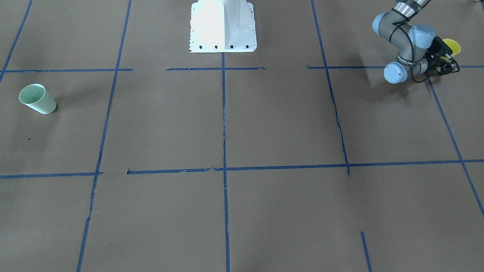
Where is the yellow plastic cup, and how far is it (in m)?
(456, 47), 0.999 m
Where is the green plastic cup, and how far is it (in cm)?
(35, 96), 86.9 cm
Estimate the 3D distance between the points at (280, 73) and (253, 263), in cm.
66.7
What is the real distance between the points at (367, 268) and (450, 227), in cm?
29.7
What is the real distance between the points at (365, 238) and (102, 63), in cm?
107.2
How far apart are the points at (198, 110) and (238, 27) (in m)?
0.401
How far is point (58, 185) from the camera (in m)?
0.791
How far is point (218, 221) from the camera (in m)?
0.766
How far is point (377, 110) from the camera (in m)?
0.954
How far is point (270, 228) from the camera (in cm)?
76.8
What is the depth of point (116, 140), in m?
0.858
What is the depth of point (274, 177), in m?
0.830
